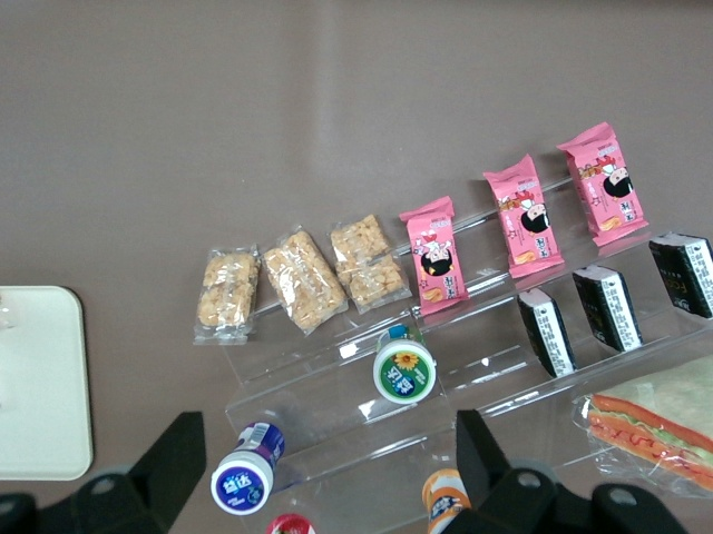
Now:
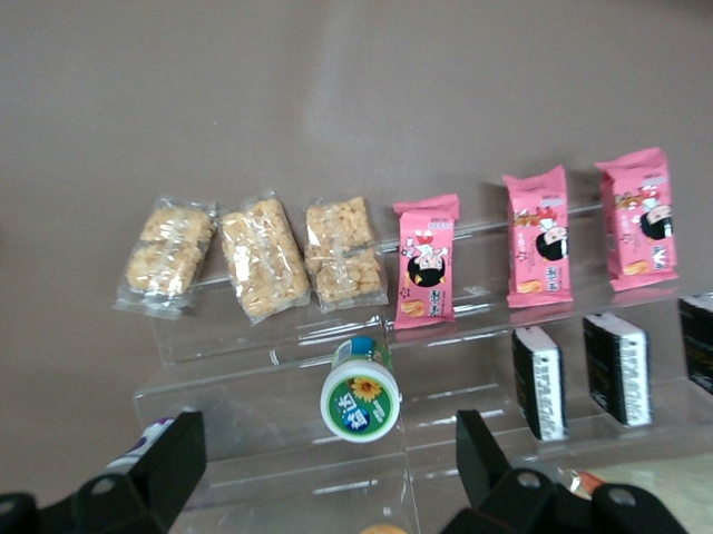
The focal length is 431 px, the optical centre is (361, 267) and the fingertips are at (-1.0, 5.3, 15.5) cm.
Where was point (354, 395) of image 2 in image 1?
[399, 367]
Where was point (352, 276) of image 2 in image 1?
[378, 279]
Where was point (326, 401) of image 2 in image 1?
[378, 375]
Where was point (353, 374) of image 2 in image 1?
[394, 351]
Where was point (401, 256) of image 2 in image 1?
[414, 255]
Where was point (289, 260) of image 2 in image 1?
[324, 278]
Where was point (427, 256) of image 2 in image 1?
[435, 250]
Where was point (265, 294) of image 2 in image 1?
[311, 308]
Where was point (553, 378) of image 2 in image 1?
[553, 325]
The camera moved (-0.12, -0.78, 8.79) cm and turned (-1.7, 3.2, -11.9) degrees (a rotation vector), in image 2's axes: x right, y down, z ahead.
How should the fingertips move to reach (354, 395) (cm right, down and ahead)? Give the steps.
In image 1: (399, 367)
Lens distortion: small
Corrected for the turn = (399, 367) rotated by (1.7, -3.2, 11.9) degrees = (355, 357)
Parallax in y = 357 - 395 = -38 px
Pixels from centre = 357 - 267 = 90 px
Depth = (focal length * move down - pixels from centre * move ahead) / parallax = (431 * (-0.78) - 90 * 8.79) / (-38) = (-336.18 - 791.1) / (-38) = -1127.28 / (-38) = 29.7 cm
Right of the camera = (x - centre x) * depth / focal length = (354 - 361) * 29.7 / 431 = -0.5 cm
Down from the camera = (y - centre y) * depth / focal length = (395 - 267) * 29.7 / 431 = 8.8 cm
From the fingertips = (right, down, depth) - fingertips = (-0.5, 8.8, 29.7) - (-1.0, 5.3, 15.5) = (0.5, 3.5, 14.2) cm
Between the fingers? no
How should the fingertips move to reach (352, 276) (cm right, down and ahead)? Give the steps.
In image 1: (378, 279)
Lens distortion: small
Corrected for the turn = (378, 279) rotated by (1.7, -3.2, 11.9) degrees = (353, 267)
Parallax in y = 267 - 276 = -9 px, too small to triangulate
Depth by eye: about 39.9 cm
Right of the camera = (x - centre x) * depth / focal length = (352 - 361) * 39.9 / 431 = -0.8 cm
Down from the camera = (y - centre y) * depth / focal length = (276 - 267) * 39.9 / 431 = 0.8 cm
From the fingertips = (right, down, depth) - fingertips = (-0.8, 0.8, 39.9) - (-1.0, 5.3, 15.5) = (0.2, -4.5, 24.4) cm
Between the fingers? no
